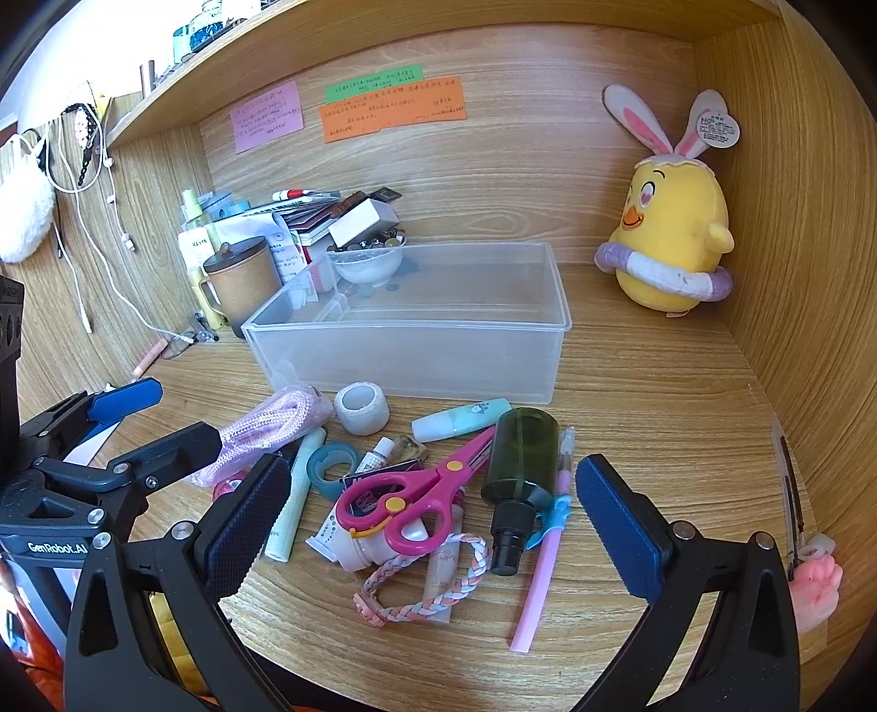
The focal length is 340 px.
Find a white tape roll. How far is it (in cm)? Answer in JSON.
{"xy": [362, 408], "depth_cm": 23.9}
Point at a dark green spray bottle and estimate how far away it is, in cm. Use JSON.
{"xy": [521, 466], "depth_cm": 17.1}
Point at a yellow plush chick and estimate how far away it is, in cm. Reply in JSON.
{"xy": [669, 241], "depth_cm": 24.6}
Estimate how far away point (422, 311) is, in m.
0.38
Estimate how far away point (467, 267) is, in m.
0.35
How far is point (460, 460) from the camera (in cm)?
19.7
